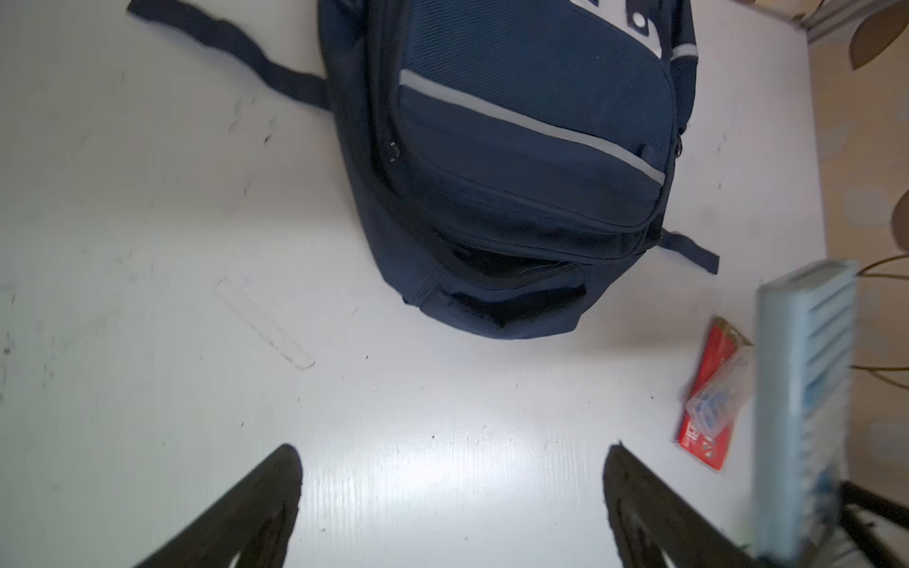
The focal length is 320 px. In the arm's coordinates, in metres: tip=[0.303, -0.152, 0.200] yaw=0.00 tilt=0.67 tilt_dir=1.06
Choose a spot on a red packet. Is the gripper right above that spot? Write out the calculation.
Red packet: at (703, 450)
Spot straight below the gripper: (370, 372)
Gap right in the picture ≈ 0.391 m
Gap up in the picture ≈ -0.104 m
Picture right, in the arm's axes = (cos(yaw), sin(yaw)) = (cos(0.00), sin(0.00)) = (1.000, 0.000)
Picture up, in the arm's axes = (-sin(yaw), cos(yaw)) = (0.000, 1.000)
Move = gap right * picture right + gap up * picture up = 0.391 * (1.000, 0.000) + (-0.104) * (0.000, 1.000) = (0.391, -0.104) m
Target = tip + move = (0.303, -0.152) + (0.391, -0.104) = (0.694, -0.256) m
Distance to move = sqrt(0.391^2 + (-0.104)^2) = 0.405 m
Lined up (within 0.02 m)? 0.405 >= 0.02, so no
